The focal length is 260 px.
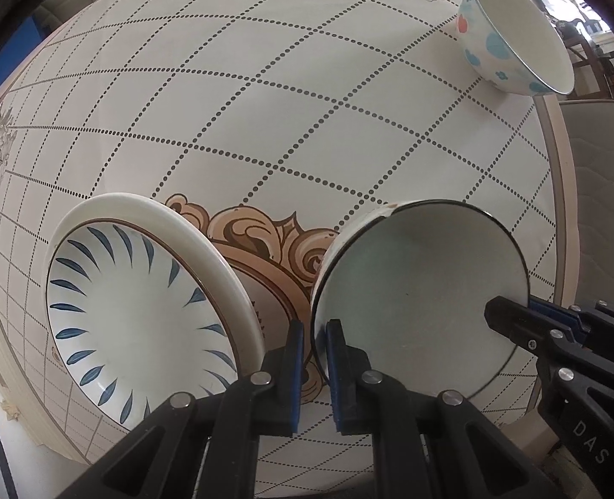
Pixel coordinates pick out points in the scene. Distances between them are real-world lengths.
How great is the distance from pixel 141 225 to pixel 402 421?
0.148 metres

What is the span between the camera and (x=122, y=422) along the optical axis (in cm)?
14.5

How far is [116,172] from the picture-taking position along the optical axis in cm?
15.7

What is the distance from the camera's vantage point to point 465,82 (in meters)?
0.151

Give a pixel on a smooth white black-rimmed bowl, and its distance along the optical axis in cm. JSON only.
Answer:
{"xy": [417, 292], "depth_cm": 14.9}

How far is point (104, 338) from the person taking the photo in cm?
15.8

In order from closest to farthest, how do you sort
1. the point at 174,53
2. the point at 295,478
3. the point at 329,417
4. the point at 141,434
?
the point at 141,434, the point at 174,53, the point at 329,417, the point at 295,478

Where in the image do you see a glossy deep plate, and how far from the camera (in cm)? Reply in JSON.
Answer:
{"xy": [139, 309], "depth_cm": 15.5}

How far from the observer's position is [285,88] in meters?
0.152

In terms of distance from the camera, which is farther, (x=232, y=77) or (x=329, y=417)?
(x=329, y=417)

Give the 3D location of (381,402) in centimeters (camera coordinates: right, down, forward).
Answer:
(2.2, 4.5, 6.5)

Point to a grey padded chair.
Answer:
(608, 181)

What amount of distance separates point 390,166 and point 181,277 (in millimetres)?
152

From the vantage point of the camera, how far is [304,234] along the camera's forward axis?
6.75 inches

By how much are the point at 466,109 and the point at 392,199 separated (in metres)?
0.103

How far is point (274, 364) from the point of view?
0.292ft

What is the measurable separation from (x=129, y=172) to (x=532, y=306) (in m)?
0.276

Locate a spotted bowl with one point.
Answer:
[510, 38]

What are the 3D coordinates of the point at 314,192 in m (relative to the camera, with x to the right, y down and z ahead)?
(0.005, -0.037, 0.166)

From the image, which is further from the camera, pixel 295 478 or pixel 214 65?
pixel 295 478

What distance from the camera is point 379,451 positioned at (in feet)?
0.161
